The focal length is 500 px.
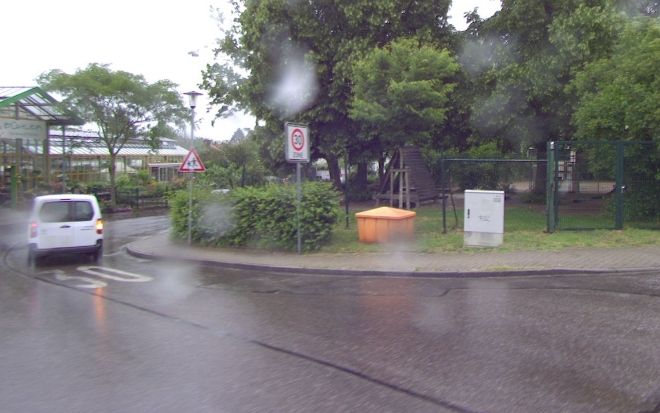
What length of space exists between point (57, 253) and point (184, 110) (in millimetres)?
17784

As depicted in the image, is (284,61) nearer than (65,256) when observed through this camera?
No

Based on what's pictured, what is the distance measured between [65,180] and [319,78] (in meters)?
23.0

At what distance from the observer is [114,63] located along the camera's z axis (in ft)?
97.5

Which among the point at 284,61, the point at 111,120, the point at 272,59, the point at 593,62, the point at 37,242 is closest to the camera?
the point at 37,242

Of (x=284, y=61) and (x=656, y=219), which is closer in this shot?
(x=656, y=219)

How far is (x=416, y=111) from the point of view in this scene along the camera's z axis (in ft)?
44.3

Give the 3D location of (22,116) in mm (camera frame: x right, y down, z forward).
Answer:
(-17883, -5046, 29024)

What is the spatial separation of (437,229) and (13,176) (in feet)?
86.3

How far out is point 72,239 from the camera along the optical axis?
13.3m

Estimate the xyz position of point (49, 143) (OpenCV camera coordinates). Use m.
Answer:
(-19.32, -4.13, 34.41)

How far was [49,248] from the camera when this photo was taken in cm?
1300

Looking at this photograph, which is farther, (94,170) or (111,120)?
(94,170)

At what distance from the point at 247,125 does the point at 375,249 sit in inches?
526

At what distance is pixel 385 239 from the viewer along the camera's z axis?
11756 millimetres

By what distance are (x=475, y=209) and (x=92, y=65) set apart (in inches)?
1030

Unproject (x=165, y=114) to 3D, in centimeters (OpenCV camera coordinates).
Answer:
(-954, -513, 2869)

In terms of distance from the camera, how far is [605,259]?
8688 millimetres

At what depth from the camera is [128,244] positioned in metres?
17.2

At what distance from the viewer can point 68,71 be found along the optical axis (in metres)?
30.3

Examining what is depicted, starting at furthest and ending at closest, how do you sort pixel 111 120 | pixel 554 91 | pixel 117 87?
pixel 111 120, pixel 117 87, pixel 554 91

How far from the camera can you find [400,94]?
14.5 meters

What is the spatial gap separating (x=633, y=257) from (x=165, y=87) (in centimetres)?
2475
